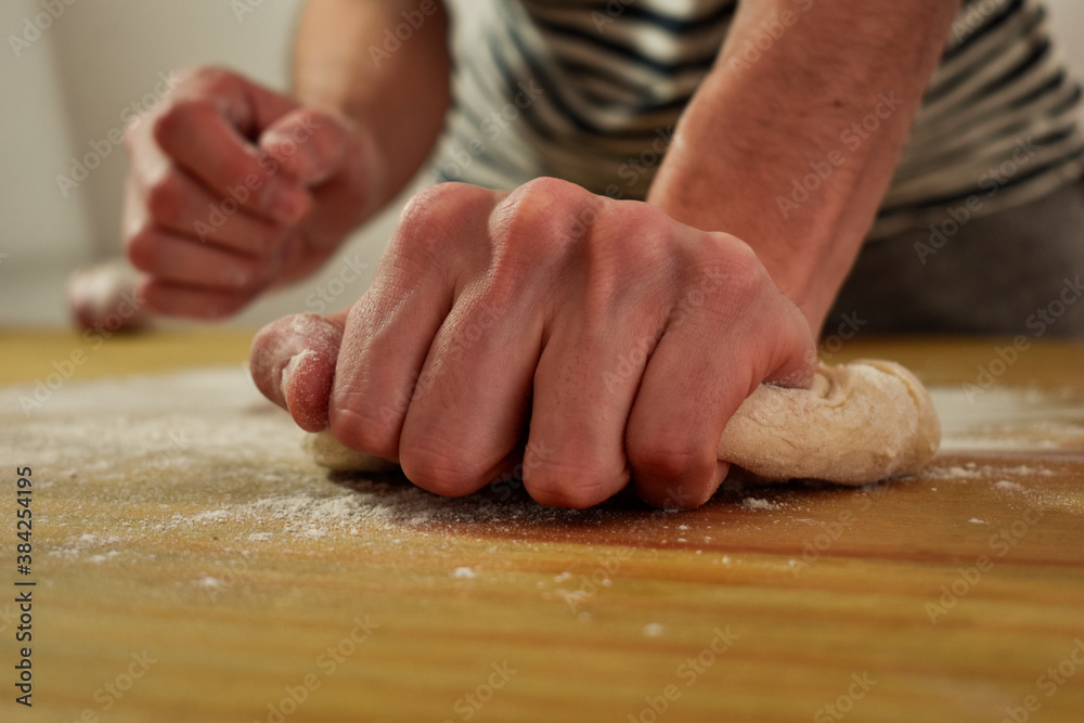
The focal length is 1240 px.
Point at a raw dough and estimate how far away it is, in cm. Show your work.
Location: (798, 428)
Endpoints: (317, 459), (937, 420)
Span in pixels = sqrt((937 - 317)^2 + (459 - 420)^2) = 621 px
True span: about 12.3 cm
Depth = focal length * true span / span in pixels = 1240 * 12.3 / 621 = 24.6 cm
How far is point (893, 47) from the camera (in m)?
0.278
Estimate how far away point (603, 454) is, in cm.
21.6
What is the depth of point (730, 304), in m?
0.220
